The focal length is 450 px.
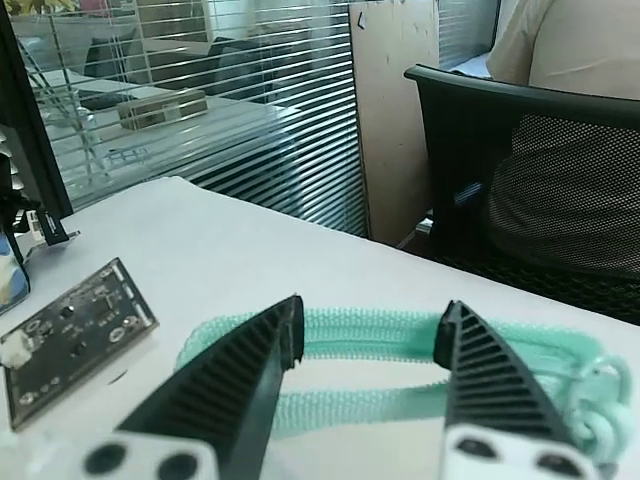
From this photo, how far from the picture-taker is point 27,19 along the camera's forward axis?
2.074 feet

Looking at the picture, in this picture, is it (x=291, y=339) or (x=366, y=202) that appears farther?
(x=366, y=202)

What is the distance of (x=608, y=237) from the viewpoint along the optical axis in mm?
728

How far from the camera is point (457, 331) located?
118mm

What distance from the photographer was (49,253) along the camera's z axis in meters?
0.584

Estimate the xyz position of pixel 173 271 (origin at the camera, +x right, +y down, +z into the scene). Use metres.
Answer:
(-0.187, 0.037, 0.537)

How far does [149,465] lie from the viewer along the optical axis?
0.073 m

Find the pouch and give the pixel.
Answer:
[400, 335]

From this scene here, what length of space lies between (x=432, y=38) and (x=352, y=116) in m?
0.357

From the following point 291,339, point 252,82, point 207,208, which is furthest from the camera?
point 252,82

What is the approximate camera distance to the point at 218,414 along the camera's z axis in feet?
0.297

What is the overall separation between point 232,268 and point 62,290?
18.9cm

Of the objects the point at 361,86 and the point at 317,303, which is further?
the point at 361,86

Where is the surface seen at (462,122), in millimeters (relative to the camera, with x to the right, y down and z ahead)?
(209, -187, 715)

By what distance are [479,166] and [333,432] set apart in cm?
57.1

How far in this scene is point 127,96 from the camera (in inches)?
31.24

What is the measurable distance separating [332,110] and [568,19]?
0.664m

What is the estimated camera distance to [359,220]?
154.3 centimetres
